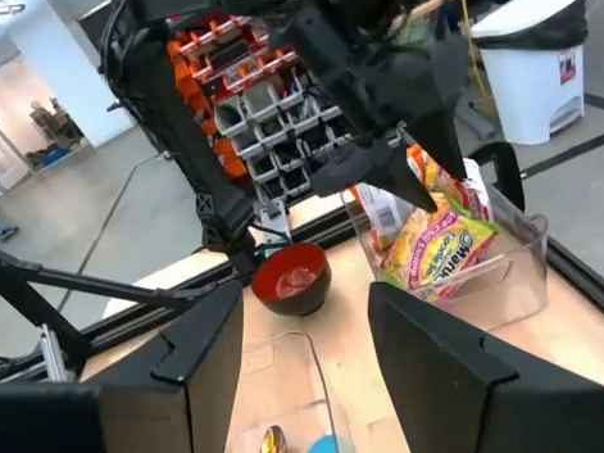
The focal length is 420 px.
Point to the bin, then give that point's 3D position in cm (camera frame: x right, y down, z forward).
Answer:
(495, 271), at (18.0, 4.2, 40.4)

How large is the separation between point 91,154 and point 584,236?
18.289 ft

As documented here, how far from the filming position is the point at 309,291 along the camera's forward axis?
21.24 inches

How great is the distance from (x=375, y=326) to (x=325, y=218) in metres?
0.623

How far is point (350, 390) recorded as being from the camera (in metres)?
0.467

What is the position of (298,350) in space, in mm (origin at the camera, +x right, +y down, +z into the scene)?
(-6, 163, 546)

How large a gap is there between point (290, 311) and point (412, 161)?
0.849ft

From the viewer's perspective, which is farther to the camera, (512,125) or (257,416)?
(512,125)

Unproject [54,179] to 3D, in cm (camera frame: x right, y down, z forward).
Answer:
(-323.6, -62.1, 513.3)

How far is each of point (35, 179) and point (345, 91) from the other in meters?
6.034

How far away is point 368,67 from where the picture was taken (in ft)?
1.111

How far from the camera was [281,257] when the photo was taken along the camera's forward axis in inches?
24.36

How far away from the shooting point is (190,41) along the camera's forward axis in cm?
198.8

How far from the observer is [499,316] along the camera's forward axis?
0.444 metres

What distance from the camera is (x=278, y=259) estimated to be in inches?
24.33

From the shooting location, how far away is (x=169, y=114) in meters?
0.537

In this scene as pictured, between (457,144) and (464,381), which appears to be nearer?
(464,381)

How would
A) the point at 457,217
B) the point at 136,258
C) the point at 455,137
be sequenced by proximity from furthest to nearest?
the point at 136,258, the point at 457,217, the point at 455,137
